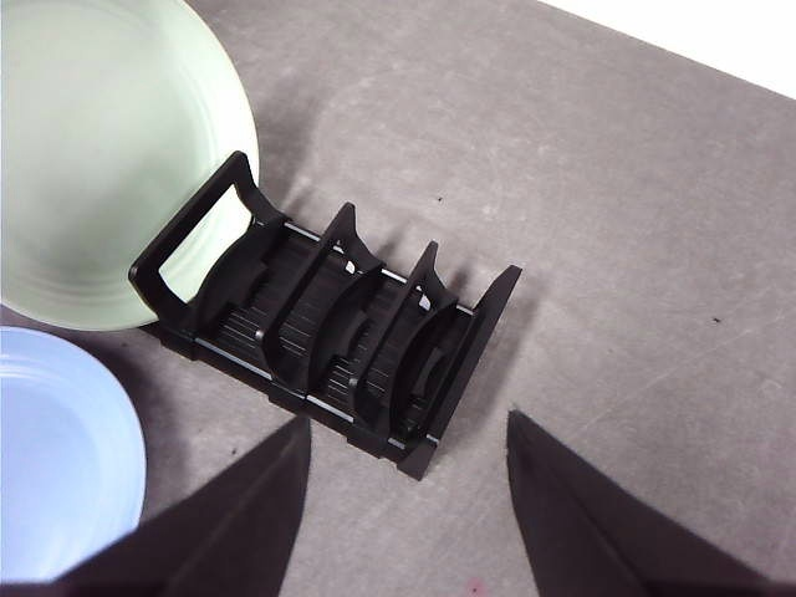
Move the jaws to point at the light blue plate located at [72, 473]: how far each way in cm? A rough figure will do. Tell me briefly.
Answer:
Move the gripper 18 centimetres to the left and 13 centimetres down.
How far must you still advance to be level with the light blue plate located at [72, 473] in cm? A rough figure will do. Tell me briefly.
Answer:
About 15 centimetres, forward only.
